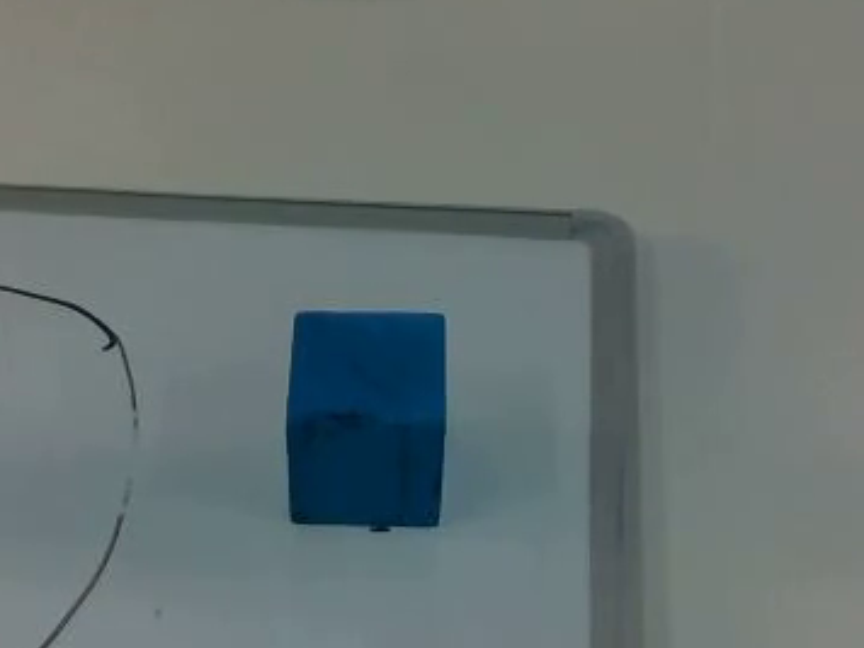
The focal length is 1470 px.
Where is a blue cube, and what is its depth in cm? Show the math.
Pixel: (365, 418)
Opposite edges: (366, 311), (366, 527)
Apparent size = 527 - 311 = 216 px
True size ~ 7.0 cm
Distance = focal length * true size / apparent size = 1470 * 7.0 / 216 = 47.6 cm
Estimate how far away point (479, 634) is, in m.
0.455
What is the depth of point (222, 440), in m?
0.511
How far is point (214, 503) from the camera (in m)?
0.492
